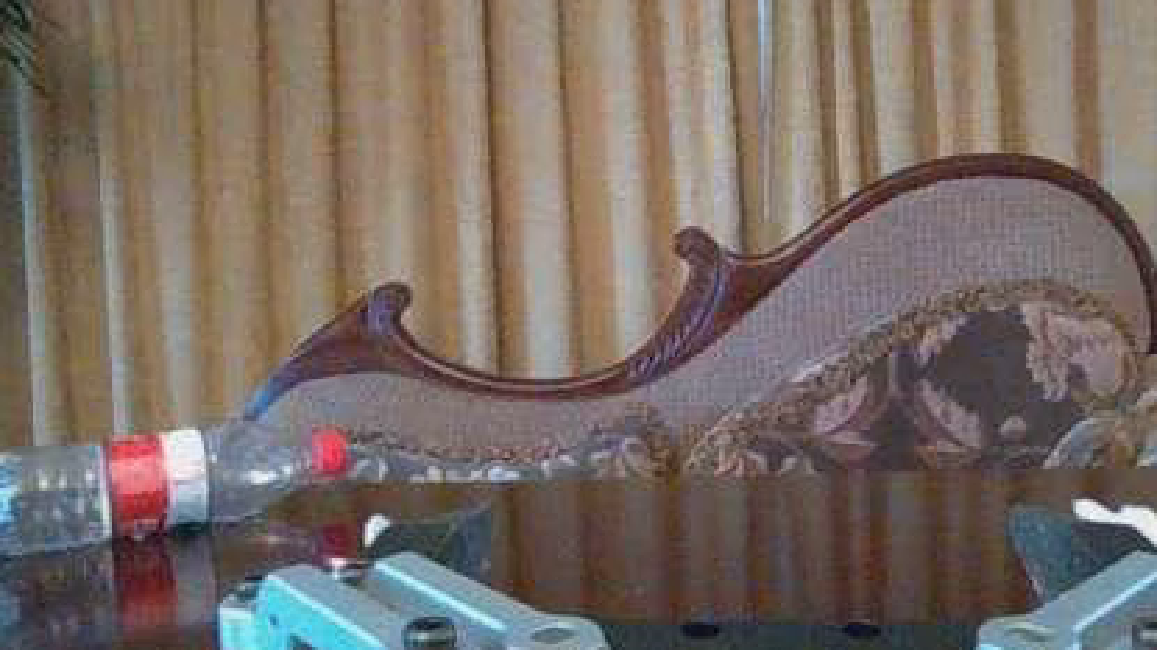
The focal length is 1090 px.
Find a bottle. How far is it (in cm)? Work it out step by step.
Location: (221, 475)
Endpoints: (159, 434), (171, 525)
Size in pixels = √((171 - 159)² + (525 - 434)²) = 92 px
Physical size ≈ 5.6 cm
Depth = focal length × physical size / size in pixels = 1090 × 5.6 / 92 = 66.3 cm
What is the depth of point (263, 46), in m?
2.51
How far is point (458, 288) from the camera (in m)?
2.50
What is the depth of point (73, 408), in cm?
257.3
